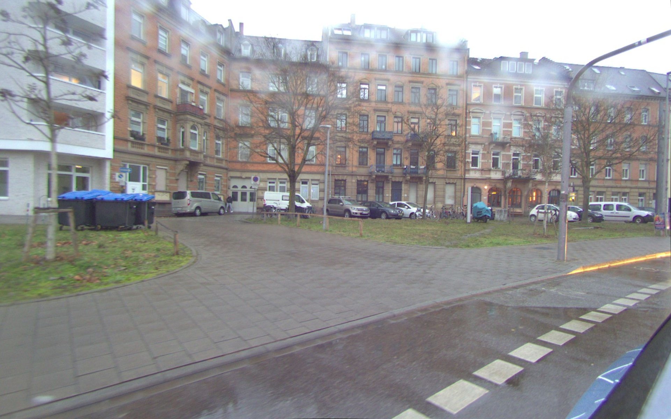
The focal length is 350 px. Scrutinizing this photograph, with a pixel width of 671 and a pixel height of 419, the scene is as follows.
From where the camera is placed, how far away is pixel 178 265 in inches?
284

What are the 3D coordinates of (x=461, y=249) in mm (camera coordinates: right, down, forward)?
(4083, 1314, 10867)

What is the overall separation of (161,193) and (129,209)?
15644mm

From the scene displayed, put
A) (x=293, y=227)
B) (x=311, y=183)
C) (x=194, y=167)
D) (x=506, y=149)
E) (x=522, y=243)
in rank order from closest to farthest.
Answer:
(x=522, y=243), (x=293, y=227), (x=194, y=167), (x=311, y=183), (x=506, y=149)

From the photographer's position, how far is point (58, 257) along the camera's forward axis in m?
7.08

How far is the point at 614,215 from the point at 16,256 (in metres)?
37.5

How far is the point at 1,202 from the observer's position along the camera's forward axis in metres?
20.9

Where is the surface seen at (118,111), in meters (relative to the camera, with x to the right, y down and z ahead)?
(-3.92, -1.67, 6.40)

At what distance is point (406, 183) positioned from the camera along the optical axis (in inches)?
1531

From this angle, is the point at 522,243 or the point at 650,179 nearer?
the point at 522,243

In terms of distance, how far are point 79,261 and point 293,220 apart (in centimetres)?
1515

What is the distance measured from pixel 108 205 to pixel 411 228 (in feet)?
44.8

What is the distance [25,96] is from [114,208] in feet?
27.3

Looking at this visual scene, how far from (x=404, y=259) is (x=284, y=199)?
25.5m

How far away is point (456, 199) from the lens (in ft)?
131

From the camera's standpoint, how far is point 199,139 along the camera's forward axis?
30948 millimetres

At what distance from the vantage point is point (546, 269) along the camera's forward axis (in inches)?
339

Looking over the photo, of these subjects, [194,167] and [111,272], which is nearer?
[111,272]

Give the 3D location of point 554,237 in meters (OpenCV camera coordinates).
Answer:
(10.05, 1.38, 15.62)

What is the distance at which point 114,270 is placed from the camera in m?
6.68

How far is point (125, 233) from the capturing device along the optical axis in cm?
1261

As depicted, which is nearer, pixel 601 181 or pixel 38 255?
pixel 38 255

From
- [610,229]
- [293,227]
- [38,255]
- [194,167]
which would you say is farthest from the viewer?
[194,167]
